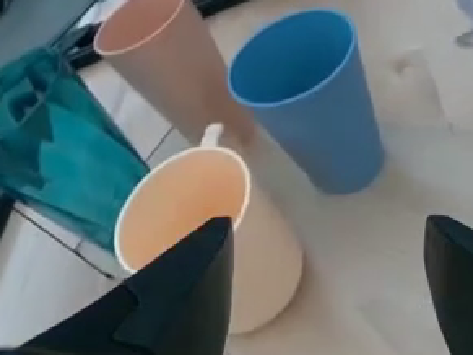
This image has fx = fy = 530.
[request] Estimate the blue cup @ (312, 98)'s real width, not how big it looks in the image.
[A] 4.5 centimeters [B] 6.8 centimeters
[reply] [B] 6.8 centimeters
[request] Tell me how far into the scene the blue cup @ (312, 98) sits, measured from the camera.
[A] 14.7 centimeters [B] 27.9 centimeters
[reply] [B] 27.9 centimeters
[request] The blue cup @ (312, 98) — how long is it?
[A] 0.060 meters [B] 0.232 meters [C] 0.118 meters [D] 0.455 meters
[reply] [C] 0.118 meters
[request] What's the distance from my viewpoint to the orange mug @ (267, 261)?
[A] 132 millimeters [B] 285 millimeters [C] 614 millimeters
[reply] [B] 285 millimeters
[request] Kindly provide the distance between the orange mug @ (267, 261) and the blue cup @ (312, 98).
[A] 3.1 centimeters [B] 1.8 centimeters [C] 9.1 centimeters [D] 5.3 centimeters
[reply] [C] 9.1 centimeters
